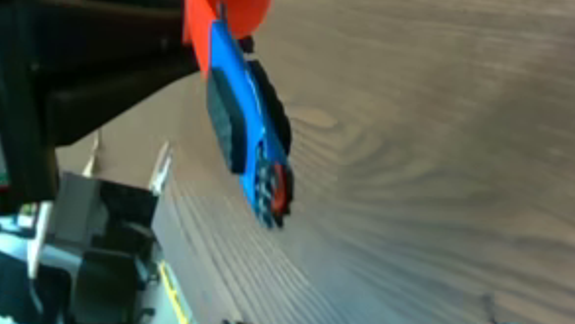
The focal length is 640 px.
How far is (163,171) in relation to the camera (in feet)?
3.007

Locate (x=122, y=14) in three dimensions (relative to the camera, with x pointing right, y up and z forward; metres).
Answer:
(-0.051, 0.046, 0.191)

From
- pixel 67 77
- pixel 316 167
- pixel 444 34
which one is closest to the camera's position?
pixel 67 77

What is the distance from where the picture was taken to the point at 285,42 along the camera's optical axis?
2.044 ft

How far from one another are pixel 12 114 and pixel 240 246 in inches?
17.39

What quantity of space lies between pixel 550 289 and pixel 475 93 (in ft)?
0.384

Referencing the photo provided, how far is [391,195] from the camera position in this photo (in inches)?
16.50

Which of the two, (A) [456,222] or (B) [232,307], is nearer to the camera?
(A) [456,222]

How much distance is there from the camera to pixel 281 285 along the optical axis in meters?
0.524

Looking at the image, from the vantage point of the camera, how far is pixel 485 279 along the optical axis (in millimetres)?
334

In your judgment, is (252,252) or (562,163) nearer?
(562,163)

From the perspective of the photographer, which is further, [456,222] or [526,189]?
[456,222]

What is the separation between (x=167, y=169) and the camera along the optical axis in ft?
2.948

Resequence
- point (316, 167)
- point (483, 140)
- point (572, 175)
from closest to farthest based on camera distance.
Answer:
1. point (572, 175)
2. point (483, 140)
3. point (316, 167)

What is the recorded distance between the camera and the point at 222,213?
0.671 meters

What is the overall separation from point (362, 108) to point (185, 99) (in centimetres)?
47.9

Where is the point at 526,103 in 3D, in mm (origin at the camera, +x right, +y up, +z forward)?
(118, 30, 334)

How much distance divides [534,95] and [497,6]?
0.065 meters

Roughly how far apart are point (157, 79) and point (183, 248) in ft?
1.924

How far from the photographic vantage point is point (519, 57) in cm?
34.5

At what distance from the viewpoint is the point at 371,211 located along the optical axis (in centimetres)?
43.3

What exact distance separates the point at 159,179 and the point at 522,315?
69.0cm

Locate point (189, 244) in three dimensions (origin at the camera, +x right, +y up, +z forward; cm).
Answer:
(-11.8, -9.7, 74.8)
